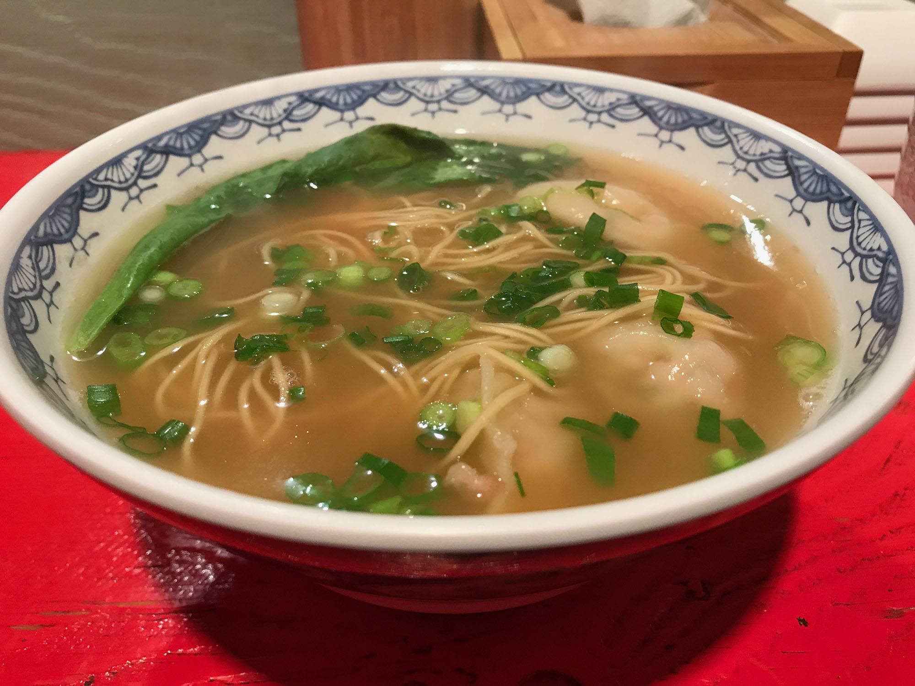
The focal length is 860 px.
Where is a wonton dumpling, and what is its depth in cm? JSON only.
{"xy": [670, 362], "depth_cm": 20.5}
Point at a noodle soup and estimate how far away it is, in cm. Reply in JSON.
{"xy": [466, 341], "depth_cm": 21.4}
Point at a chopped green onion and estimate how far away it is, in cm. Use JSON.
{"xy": [259, 346], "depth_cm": 20.9}
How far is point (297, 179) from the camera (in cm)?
28.0
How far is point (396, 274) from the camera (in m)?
0.25
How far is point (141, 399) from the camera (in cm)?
19.9
